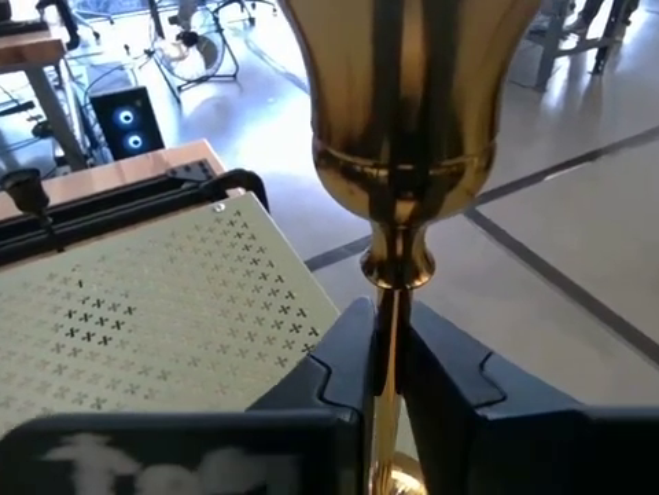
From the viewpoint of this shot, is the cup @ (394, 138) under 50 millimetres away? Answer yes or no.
no

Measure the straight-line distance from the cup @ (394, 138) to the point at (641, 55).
4126 millimetres

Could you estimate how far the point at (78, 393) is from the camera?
232 millimetres

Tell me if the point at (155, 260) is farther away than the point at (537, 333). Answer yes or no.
no

